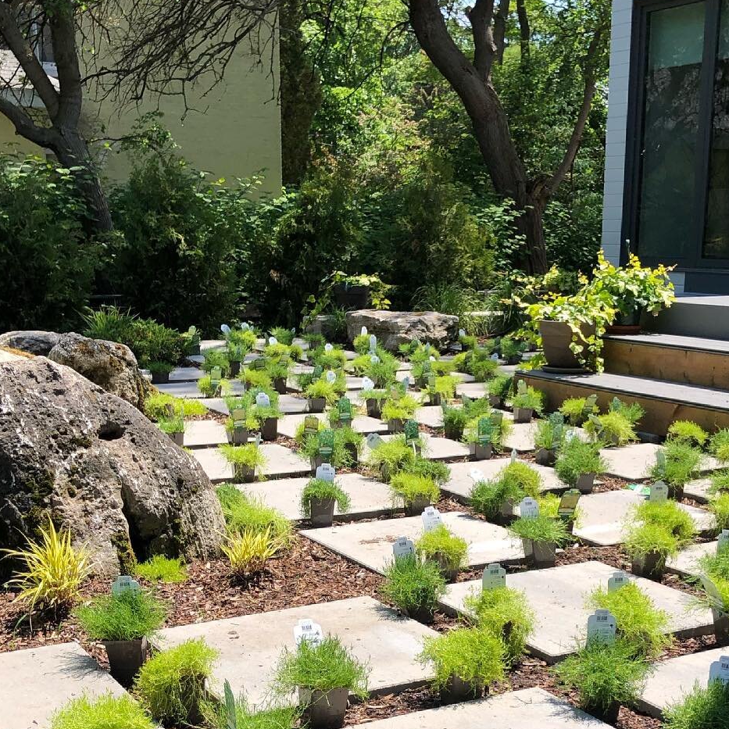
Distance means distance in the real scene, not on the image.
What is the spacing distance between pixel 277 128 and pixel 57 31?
5.32 metres

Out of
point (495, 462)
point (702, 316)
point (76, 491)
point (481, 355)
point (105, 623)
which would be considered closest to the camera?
point (105, 623)

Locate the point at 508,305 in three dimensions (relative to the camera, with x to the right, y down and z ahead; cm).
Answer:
(143, -58, 996)

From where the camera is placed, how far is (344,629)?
3.02m

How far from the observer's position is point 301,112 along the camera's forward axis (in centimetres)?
1818

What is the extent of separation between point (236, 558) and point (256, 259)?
25.3 ft

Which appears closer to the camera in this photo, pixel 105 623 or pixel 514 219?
pixel 105 623

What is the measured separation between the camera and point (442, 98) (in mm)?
22469

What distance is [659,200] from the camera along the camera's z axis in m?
10.5

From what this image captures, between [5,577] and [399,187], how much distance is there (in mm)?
10355

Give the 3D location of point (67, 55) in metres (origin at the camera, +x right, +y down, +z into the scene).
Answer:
(-3.27, -3.41, 11.46)

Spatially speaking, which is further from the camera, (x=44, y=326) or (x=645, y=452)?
(x=44, y=326)

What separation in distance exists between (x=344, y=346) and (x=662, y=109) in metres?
4.18

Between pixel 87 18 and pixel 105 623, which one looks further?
pixel 87 18

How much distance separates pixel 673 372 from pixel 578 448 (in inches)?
78.9

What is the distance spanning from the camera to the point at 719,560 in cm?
327

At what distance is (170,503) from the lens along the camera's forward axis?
3651 millimetres

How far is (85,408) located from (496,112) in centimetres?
1056

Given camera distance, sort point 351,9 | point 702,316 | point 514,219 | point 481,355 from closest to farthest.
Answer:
point 702,316
point 481,355
point 514,219
point 351,9

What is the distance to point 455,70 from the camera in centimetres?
1294

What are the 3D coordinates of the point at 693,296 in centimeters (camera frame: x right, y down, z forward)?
(278, -58, 840)

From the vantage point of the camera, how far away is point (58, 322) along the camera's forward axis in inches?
341

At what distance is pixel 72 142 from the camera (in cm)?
1127
